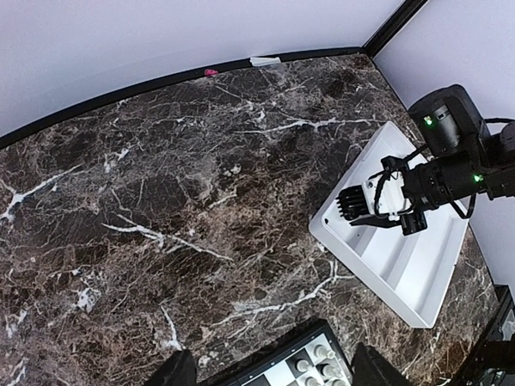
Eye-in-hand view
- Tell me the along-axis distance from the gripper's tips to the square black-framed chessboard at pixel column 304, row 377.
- 15.5 cm.
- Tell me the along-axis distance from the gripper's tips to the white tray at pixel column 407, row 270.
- 31.4 cm.
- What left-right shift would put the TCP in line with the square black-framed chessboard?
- Right: 4.4 cm.
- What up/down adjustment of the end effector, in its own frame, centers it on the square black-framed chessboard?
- Down: 24.9 cm.
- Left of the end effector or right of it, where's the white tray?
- Right.
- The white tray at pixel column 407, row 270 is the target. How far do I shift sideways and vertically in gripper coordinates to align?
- Right: 23.5 cm, down: 19.7 cm.
